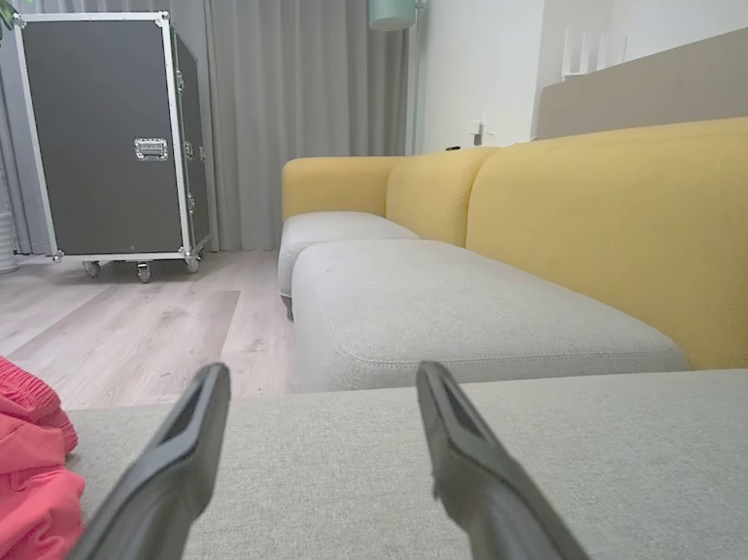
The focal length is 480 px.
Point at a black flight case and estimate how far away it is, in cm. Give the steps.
Pixel: (107, 134)
Endpoints: (100, 12), (136, 263)
Apparent span = √((136 − 100)² + (263 − 12)²) = 254 px
Actual span ≈ 119.5 cm
Distance = focal length × actual span ÷ apparent span = 480 × 119.5 ÷ 254 = 225.8 cm
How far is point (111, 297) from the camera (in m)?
2.34
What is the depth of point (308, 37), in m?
3.32
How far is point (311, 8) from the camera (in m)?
3.27
